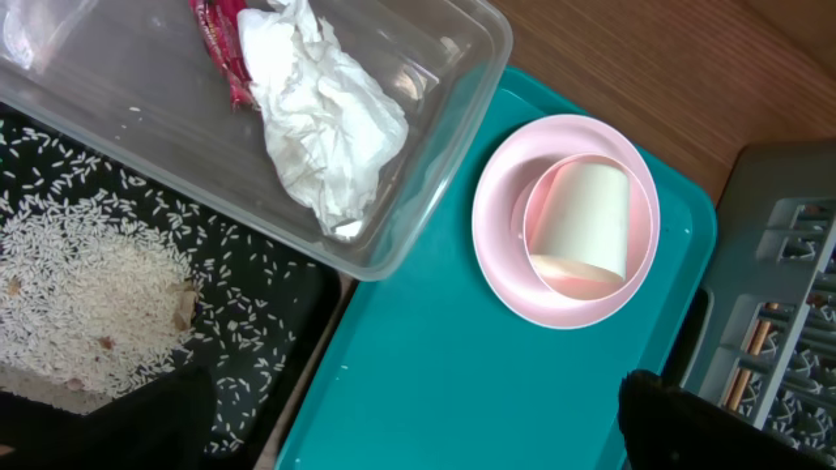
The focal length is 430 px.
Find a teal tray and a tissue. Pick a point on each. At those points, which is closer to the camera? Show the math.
Teal tray: at (453, 387), depth ≈ 37.1 cm
Tissue: at (335, 123), depth ≈ 30.0 cm
Comparison: 30.0 < 37.1
Closer to the camera: tissue
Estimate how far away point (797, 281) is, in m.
0.35
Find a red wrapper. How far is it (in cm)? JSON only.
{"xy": [225, 21], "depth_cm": 27.2}
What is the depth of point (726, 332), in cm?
38.0
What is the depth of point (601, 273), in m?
0.32
